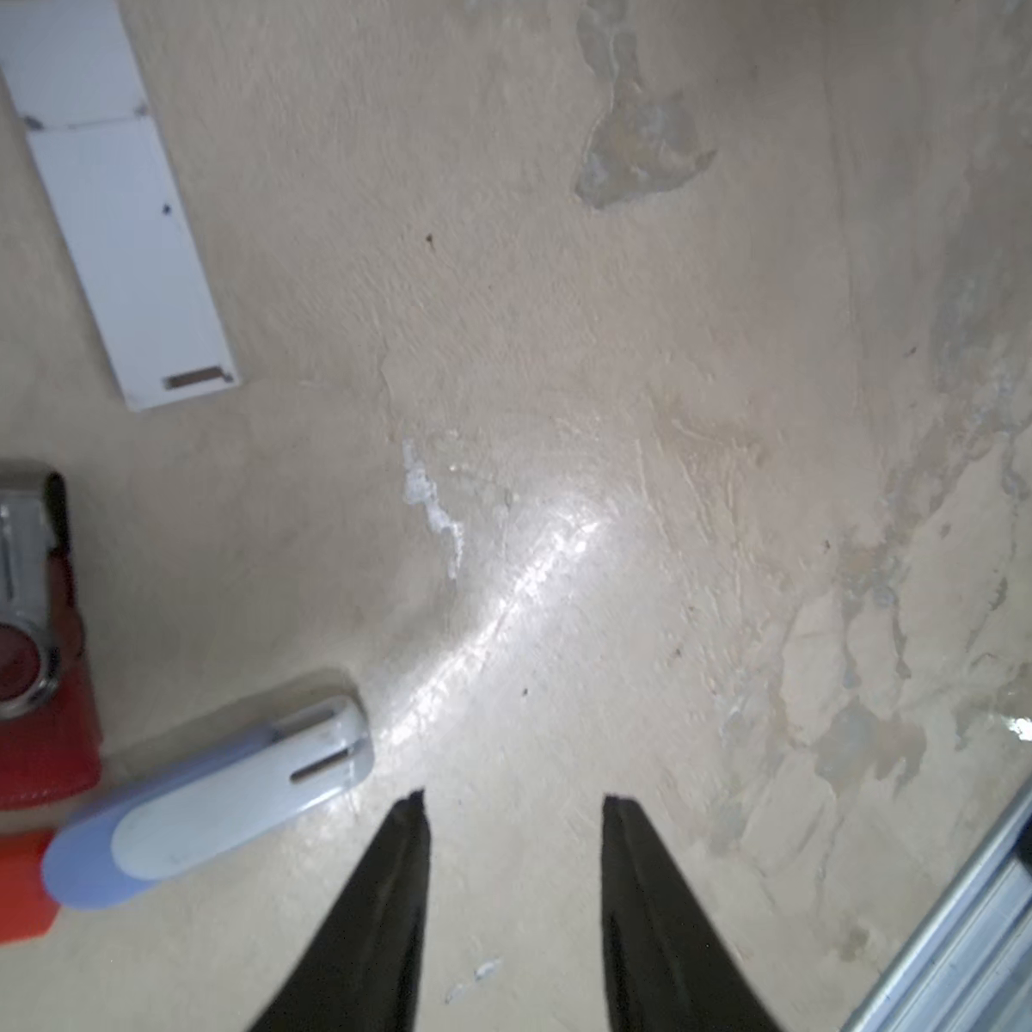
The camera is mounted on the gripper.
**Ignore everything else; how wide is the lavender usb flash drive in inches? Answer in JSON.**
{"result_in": 0.7}

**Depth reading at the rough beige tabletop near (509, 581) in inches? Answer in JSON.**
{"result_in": 5.1}

